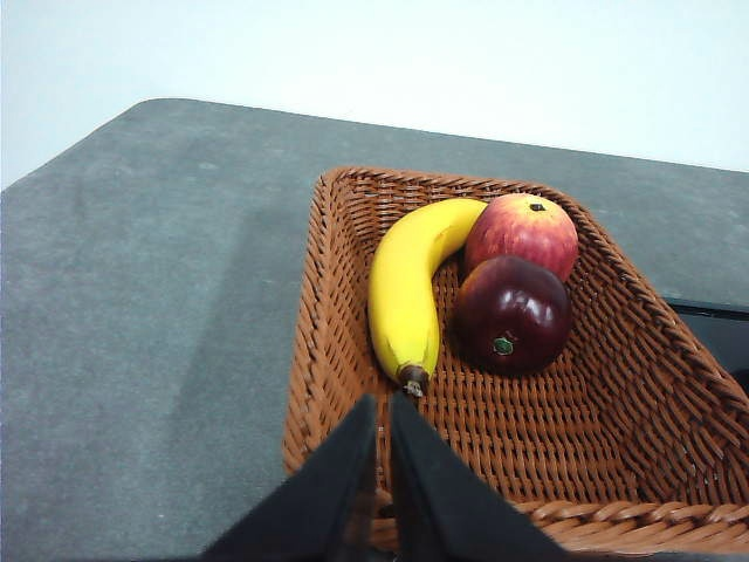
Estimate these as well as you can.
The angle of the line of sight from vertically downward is 57°.
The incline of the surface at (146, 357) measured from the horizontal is 0°.
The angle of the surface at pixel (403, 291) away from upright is 83°.
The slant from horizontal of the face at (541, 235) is 41°.
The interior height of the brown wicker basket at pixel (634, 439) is 5.2 cm.
